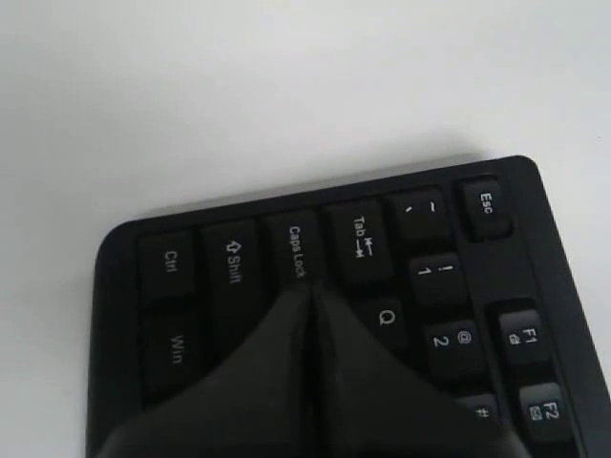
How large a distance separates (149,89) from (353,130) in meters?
0.076

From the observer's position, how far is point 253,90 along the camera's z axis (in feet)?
0.569

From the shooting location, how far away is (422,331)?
0.427ft

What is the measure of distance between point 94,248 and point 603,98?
0.608ft

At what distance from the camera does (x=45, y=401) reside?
0.477 feet

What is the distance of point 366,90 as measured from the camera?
0.173 m

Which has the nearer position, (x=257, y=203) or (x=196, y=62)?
(x=257, y=203)

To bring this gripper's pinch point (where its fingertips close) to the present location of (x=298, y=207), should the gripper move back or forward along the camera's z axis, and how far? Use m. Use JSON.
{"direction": "forward", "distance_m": 0.024}

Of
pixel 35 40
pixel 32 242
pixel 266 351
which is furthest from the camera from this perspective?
pixel 35 40

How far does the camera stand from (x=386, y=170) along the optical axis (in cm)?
16.5

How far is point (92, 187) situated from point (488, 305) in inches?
5.24

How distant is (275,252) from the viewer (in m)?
0.138

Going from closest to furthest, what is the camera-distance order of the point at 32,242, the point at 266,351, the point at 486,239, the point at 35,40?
the point at 266,351 → the point at 486,239 → the point at 32,242 → the point at 35,40

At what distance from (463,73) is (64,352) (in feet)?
0.544

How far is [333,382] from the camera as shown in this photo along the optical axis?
0.070m

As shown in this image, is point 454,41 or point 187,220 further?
point 454,41

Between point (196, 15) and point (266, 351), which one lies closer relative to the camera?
point (266, 351)

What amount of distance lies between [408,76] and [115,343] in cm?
13.3

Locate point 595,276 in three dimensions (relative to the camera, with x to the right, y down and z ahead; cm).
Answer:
(9.4, 2.2, 15.3)

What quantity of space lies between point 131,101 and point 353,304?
109mm

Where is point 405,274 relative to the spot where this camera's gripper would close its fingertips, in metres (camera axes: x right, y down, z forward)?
(0.027, -0.015, 0.015)

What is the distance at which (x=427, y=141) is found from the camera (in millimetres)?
167

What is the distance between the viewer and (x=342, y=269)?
0.135 meters

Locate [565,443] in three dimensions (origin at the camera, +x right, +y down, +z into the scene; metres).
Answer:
(0.067, 0.060, 0.121)

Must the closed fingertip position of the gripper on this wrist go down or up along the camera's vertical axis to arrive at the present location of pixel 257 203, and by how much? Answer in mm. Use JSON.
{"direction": "up", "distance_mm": 35}

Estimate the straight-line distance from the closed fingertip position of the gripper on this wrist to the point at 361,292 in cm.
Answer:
2.2

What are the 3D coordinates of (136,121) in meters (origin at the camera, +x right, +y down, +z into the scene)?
(-0.060, -0.031, 0.170)
